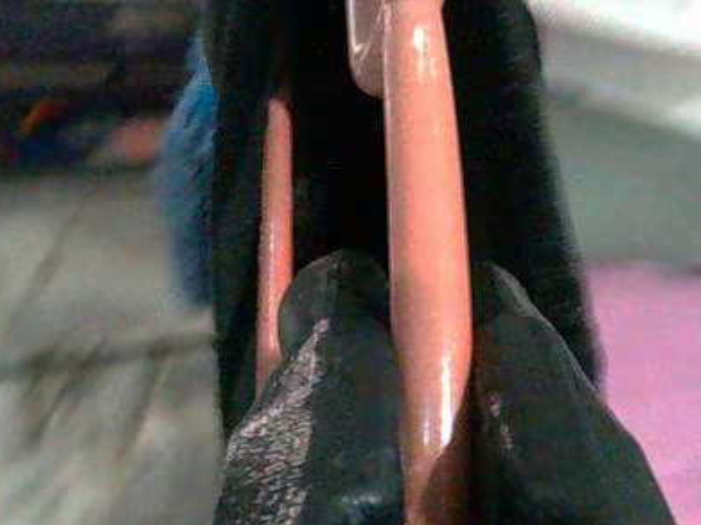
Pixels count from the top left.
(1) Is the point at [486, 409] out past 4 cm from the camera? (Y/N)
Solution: Y
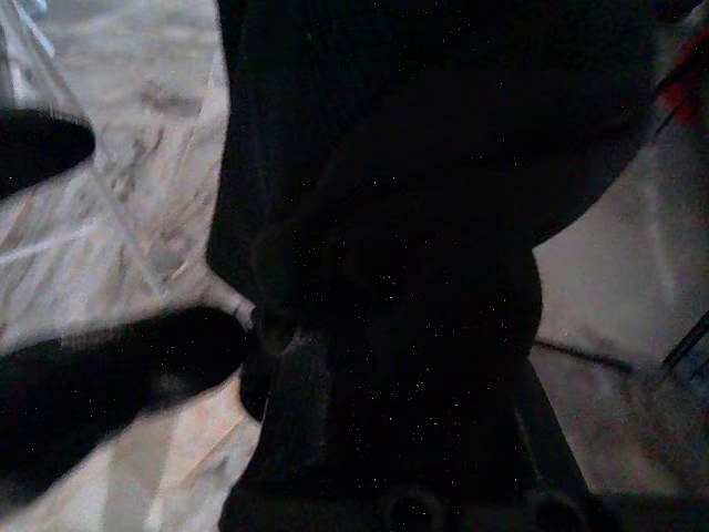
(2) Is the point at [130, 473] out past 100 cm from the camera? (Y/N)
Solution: N
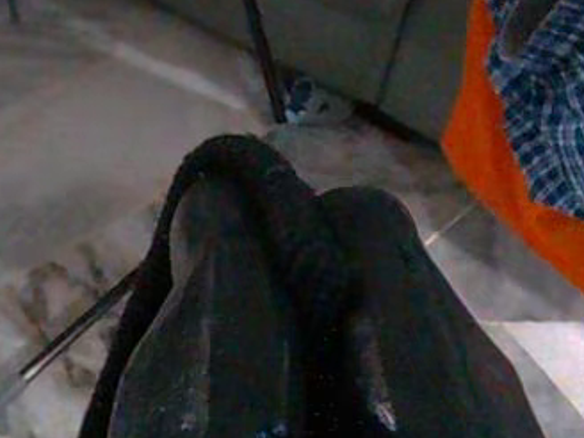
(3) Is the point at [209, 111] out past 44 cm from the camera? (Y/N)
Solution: Y
